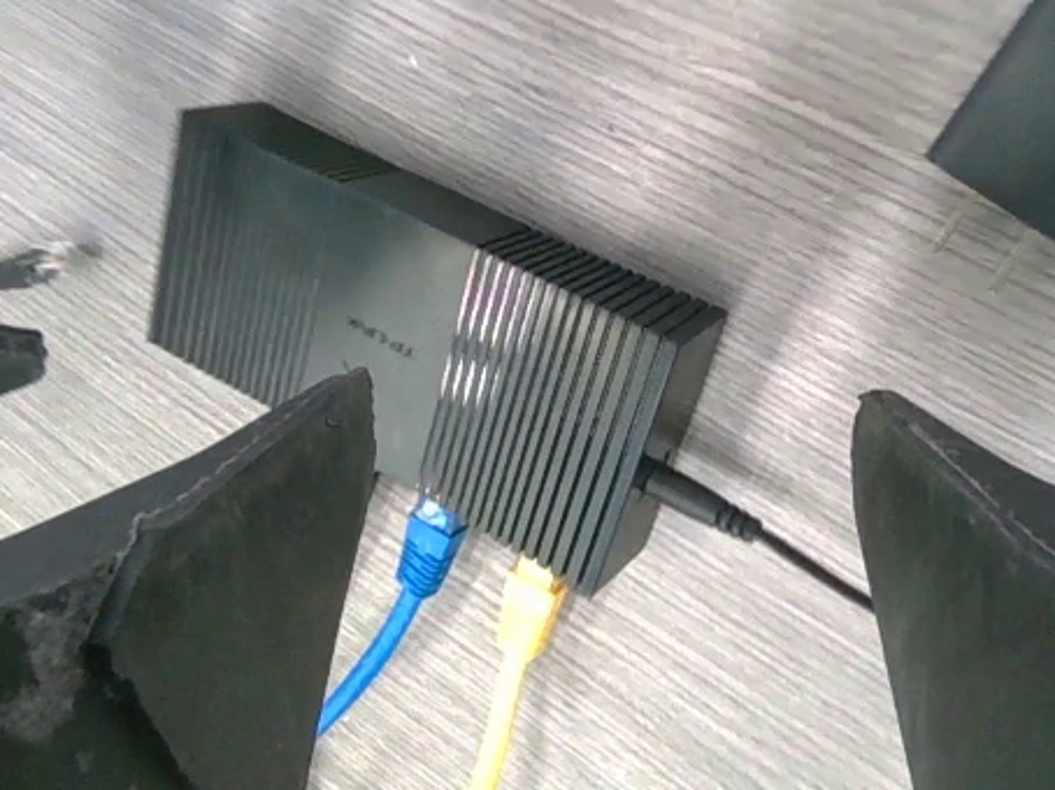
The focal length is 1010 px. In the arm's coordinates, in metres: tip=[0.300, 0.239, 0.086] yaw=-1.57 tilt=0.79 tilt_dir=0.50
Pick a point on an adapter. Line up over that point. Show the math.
Adapter: pixel (338, 270)
Spot straight below the gripper: (765, 300)
Gap right in the picture ≈ -0.095 m
Gap up in the picture ≈ 0.004 m
Picture right, in the arm's axes = (cos(yaw), sin(yaw)) = (cos(-1.57), sin(-1.57)) = (0.001, -1.000)
Picture up, in the arm's axes = (-sin(yaw), cos(yaw)) = (1.000, 0.001)
Move = gap right × picture right + gap up × picture up = -0.095 × (0.001, -1.000) + 0.004 × (1.000, 0.001) = (0.004, 0.095) m
Target = tip + move = (0.300, 0.239) + (0.004, 0.095) = (0.304, 0.334) m
Length of the move = √(0.004² + 0.095²) = 0.095 m
Lined up already (within 0.02 m)? 0.095 ≥ 0.02, so no
